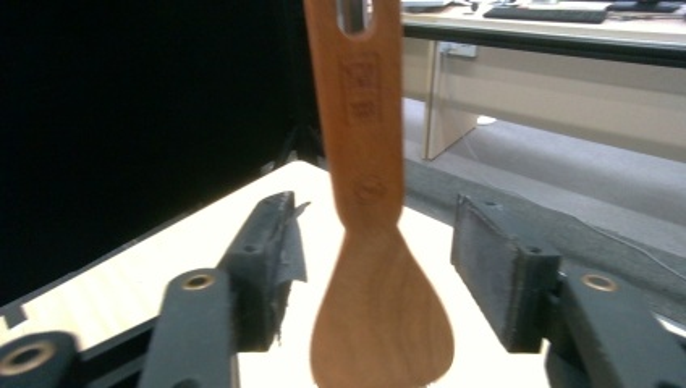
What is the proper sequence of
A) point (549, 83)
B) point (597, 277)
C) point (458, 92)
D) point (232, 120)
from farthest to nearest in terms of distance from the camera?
1. point (458, 92)
2. point (549, 83)
3. point (232, 120)
4. point (597, 277)

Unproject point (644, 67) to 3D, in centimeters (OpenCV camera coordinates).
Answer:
(116.2, -48.7, 134.3)

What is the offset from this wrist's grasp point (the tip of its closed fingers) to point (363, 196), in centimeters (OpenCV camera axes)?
(-0.2, -0.6, 0.7)

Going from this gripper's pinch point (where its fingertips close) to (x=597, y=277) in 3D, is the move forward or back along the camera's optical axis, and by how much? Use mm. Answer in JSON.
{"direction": "back", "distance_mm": 43}

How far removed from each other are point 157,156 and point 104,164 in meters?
0.159

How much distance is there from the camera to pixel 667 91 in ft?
4.382

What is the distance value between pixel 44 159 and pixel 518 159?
2303mm

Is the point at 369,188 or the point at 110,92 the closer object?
the point at 369,188

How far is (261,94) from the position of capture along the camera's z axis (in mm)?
1407

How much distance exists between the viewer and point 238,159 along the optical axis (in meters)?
1.441

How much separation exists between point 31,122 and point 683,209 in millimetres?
2641

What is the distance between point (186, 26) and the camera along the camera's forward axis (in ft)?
3.470

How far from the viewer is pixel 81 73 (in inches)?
35.15

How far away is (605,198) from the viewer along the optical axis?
6.114 ft

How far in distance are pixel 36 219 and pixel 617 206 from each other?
7.874ft

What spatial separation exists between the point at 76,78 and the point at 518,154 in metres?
2.279

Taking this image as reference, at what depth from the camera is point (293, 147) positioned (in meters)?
1.714

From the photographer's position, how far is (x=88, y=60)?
892mm

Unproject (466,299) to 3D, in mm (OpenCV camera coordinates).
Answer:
(165, 141, 465)

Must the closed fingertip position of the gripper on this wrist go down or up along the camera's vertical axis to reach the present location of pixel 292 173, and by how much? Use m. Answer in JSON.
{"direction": "up", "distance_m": 0.048}

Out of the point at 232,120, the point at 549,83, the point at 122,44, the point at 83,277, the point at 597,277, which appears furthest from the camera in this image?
the point at 549,83

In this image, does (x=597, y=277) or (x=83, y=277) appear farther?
(x=83, y=277)

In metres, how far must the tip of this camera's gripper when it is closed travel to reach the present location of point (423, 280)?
0.040

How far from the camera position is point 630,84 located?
4.584ft

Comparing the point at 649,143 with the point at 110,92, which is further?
the point at 649,143

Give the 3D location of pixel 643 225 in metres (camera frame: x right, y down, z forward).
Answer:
(1.446, 0.154, 1.677)

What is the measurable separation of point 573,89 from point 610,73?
14.0cm
